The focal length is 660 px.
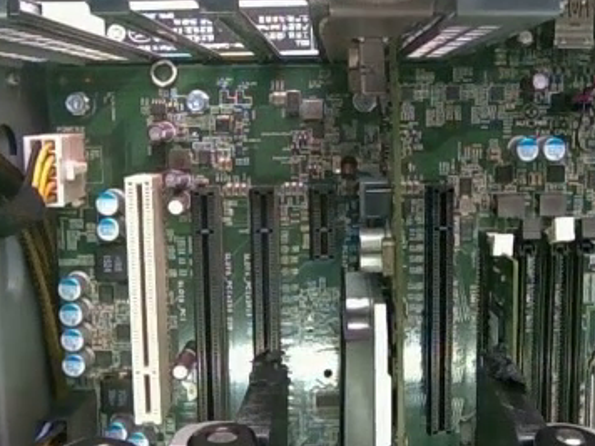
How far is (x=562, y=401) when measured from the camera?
0.240 metres

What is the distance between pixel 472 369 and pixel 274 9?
16.1 cm

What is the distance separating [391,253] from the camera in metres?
0.166

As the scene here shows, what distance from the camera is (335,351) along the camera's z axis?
0.797ft

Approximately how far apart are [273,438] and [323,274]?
127 millimetres

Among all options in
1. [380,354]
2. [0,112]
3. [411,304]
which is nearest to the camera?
[380,354]

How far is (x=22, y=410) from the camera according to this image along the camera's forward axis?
234 mm

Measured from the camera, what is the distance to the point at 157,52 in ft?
0.669

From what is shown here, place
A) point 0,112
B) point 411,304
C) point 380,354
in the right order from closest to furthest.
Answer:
point 380,354
point 0,112
point 411,304

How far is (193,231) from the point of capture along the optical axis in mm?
235

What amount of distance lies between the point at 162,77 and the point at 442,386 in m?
0.149

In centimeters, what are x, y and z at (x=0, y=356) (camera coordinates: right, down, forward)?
(-9.4, 4.2, 22.0)

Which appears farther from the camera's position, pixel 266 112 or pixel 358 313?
pixel 266 112

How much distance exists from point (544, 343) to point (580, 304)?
0.019 meters

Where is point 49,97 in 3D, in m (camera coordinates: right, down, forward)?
(-0.087, -0.044, 0.235)

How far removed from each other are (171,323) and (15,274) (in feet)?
0.178

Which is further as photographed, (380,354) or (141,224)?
(141,224)

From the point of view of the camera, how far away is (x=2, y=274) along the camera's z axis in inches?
8.71

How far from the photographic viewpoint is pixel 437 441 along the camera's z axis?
0.807 feet

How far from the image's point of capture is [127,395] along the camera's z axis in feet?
0.804

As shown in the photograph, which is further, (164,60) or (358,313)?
(164,60)

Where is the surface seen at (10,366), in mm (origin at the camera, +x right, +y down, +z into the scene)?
(-93, 47, 226)
